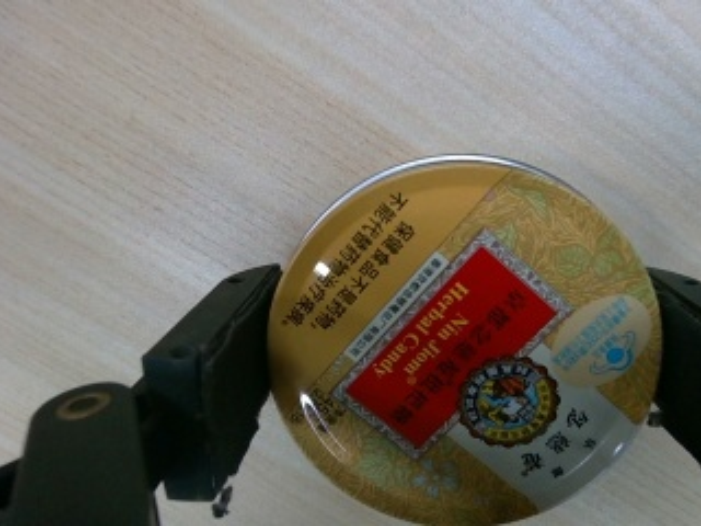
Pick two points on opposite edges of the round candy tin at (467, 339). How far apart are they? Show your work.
Physical size ≈ 6.0 cm
Edge pixels: (270, 339), (660, 339)
Size in the image = 660 - 270 = 390 px
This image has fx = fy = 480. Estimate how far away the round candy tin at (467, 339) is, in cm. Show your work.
Depth = focal length · physical size / size in the image = 480 · 6.0 / 390 = 7.4 cm
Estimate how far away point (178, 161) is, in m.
0.101
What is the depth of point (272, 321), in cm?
7.4
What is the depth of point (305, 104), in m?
0.098
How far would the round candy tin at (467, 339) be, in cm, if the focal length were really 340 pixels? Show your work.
Depth = focal length · physical size / size in the image = 340 · 6.0 / 390 = 5.2 cm
